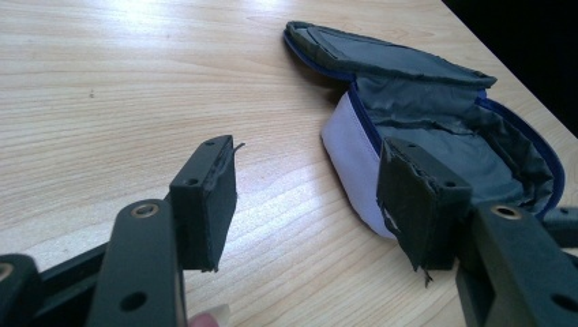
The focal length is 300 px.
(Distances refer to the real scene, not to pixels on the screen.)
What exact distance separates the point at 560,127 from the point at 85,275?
0.639 m

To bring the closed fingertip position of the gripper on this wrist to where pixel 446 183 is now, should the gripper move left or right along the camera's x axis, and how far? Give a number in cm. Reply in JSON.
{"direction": "right", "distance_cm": 3.5}

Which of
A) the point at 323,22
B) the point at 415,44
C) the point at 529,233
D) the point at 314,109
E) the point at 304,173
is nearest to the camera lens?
the point at 529,233

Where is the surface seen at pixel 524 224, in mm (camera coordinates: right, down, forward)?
(51, 13, 64)

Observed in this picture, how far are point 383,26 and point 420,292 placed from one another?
338 millimetres

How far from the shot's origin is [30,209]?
12.9cm

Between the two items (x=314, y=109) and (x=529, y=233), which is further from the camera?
(x=314, y=109)

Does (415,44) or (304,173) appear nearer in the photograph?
(304,173)

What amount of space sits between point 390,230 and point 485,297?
0.124m

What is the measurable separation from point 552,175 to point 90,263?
354 mm

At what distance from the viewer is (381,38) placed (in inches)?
14.50

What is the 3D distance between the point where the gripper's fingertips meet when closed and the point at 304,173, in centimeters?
9.5

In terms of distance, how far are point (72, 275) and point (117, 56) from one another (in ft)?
0.558

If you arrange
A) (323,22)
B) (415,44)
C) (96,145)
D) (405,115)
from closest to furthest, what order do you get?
(96,145) → (405,115) → (323,22) → (415,44)

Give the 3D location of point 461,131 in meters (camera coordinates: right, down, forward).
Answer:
(0.177, -0.033, 0.302)

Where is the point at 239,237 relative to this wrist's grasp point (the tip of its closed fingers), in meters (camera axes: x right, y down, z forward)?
(-0.032, 0.045, 0.052)

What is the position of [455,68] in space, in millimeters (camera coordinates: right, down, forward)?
(181, -103, 318)

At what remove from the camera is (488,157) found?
296 millimetres

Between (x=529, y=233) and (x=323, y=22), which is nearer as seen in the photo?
(x=529, y=233)

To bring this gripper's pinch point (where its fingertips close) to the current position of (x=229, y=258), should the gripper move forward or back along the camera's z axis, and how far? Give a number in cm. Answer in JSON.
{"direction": "forward", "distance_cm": 4.4}

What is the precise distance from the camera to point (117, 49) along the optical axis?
0.637ft

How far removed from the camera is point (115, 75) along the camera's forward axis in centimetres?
18.3

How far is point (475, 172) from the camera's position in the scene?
0.272 m

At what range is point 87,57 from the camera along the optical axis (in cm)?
18.2

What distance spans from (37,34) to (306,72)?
0.188 metres

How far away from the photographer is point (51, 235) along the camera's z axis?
12.7 centimetres

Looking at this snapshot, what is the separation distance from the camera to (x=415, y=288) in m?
0.188
